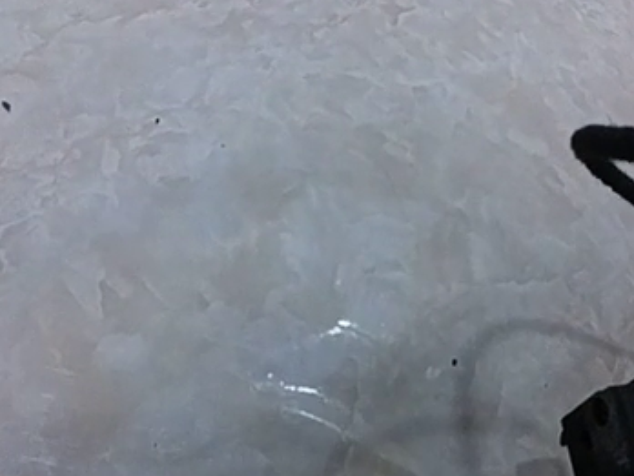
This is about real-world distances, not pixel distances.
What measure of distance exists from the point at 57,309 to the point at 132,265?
32 millimetres

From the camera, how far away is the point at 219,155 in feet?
0.866

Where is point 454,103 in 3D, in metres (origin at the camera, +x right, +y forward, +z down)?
(0.070, 0.325, -0.071)

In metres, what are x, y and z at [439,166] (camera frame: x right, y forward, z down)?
(0.057, 0.296, -0.033)

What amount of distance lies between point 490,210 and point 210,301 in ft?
0.454

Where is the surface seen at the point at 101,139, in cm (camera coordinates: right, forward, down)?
(-8.9, 25.3, -4.1)

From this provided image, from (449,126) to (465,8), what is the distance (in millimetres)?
114

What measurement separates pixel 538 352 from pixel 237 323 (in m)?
0.124

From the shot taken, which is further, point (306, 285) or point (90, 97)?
point (90, 97)

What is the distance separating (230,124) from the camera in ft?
0.903

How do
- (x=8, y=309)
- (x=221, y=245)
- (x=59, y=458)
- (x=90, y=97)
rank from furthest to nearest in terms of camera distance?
1. (x=90, y=97)
2. (x=221, y=245)
3. (x=8, y=309)
4. (x=59, y=458)

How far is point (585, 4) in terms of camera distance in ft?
1.449

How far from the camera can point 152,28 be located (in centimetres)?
29.6

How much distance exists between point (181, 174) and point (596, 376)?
7.64 inches

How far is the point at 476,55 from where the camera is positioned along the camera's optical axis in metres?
0.355

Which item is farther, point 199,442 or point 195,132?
point 195,132

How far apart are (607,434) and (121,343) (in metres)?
0.155

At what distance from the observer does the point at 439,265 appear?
0.867ft

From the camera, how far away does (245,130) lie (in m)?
0.275

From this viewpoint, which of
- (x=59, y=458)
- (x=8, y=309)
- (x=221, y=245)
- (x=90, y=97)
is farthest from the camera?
(x=90, y=97)

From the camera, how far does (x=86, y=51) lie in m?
0.276

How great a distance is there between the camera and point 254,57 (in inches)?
11.89

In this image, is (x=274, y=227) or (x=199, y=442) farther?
(x=274, y=227)
